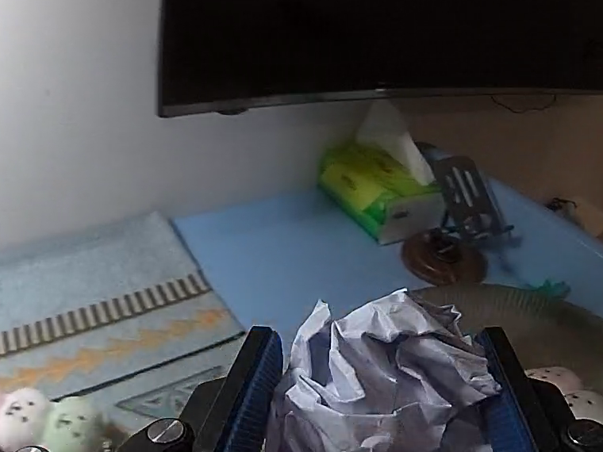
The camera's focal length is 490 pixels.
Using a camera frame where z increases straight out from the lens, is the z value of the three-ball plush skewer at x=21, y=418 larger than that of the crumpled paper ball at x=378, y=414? yes
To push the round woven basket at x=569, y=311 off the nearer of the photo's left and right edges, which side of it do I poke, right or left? left
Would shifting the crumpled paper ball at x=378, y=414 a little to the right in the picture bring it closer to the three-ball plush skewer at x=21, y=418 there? no
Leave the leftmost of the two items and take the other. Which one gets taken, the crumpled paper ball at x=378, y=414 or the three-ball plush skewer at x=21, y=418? the crumpled paper ball
